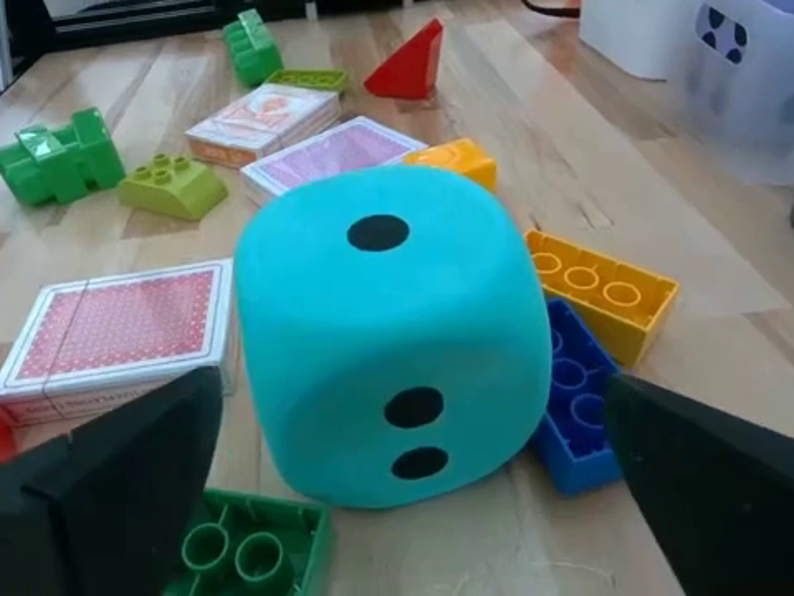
The depth of the pink-backed card pack located at x=123, y=330 is 21.9 cm.
Width-wise, the cyan die located at x=394, y=313 comes in at 7.6 cm.
For the yellow brick located at x=457, y=156 versus the cyan die located at x=394, y=313, closer to the camera is the cyan die.
